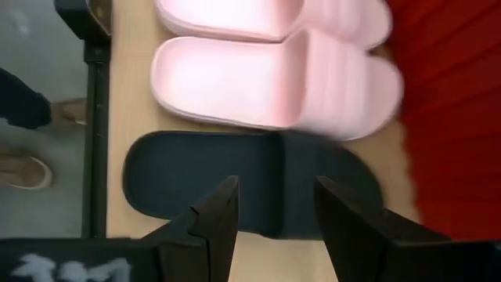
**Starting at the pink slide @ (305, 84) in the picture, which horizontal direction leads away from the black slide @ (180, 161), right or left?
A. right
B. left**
A

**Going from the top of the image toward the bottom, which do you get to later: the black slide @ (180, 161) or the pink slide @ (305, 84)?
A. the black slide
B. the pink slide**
A

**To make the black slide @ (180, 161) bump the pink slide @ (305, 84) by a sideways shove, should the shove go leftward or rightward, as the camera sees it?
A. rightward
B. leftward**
A

